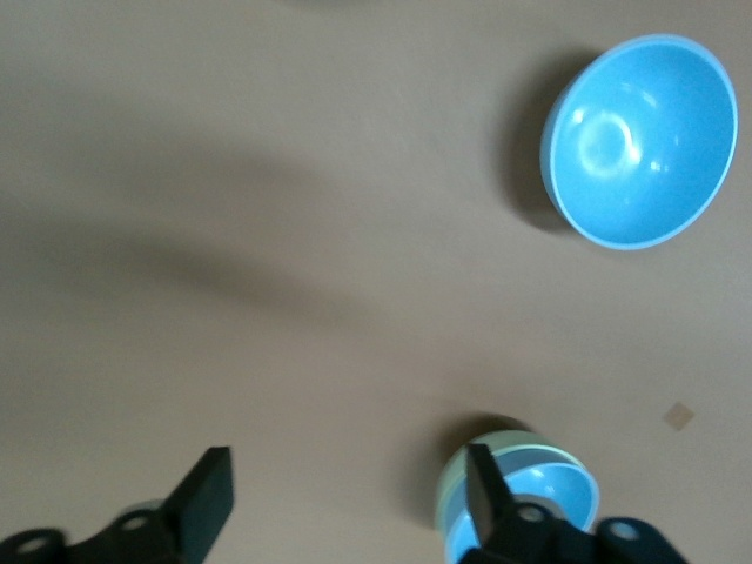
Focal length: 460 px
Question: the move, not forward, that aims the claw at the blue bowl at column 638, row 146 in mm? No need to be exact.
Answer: 205 mm right, 152 mm up

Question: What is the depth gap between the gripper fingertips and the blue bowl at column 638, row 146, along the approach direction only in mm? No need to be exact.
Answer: 190 mm

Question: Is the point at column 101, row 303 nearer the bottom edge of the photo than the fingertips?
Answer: no

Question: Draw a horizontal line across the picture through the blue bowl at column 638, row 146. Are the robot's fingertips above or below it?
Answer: below

